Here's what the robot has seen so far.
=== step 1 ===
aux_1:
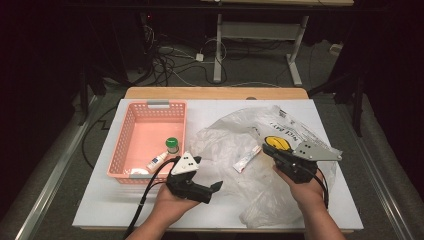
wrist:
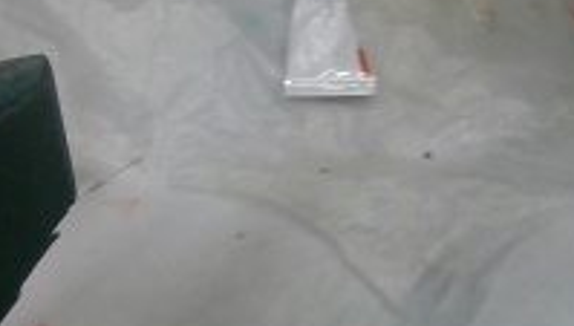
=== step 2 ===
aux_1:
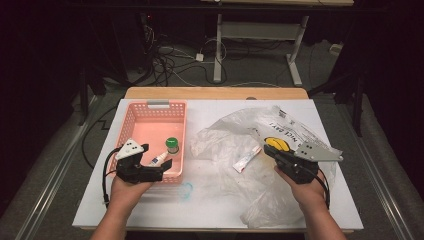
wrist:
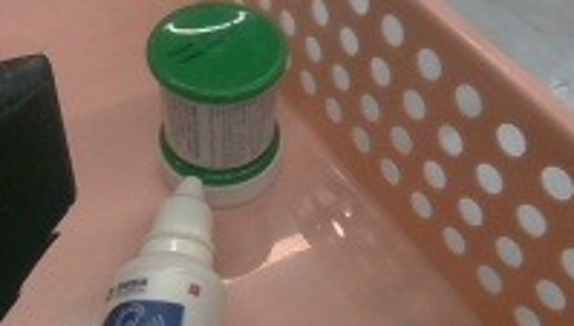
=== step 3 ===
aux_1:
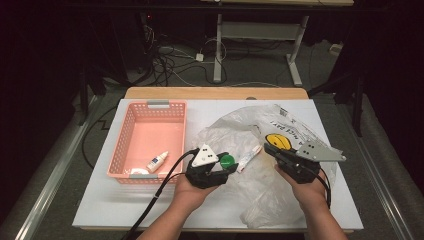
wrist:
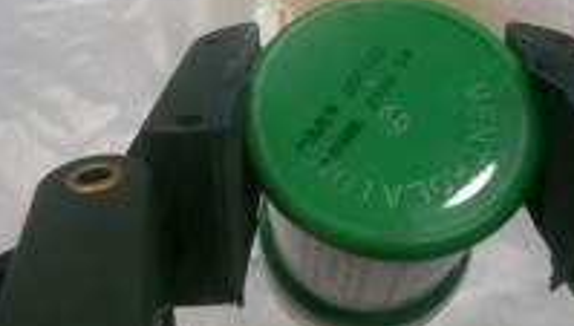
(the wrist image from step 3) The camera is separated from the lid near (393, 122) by 73 mm.
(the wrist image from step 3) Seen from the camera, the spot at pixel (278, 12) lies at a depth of 273 mm.
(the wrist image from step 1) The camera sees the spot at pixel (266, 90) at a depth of 232 mm.
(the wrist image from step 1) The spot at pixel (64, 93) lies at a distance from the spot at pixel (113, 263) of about 68 mm.
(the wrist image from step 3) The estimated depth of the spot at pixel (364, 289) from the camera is 82 mm.
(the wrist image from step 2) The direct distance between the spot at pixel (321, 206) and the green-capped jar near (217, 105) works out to 60 mm.
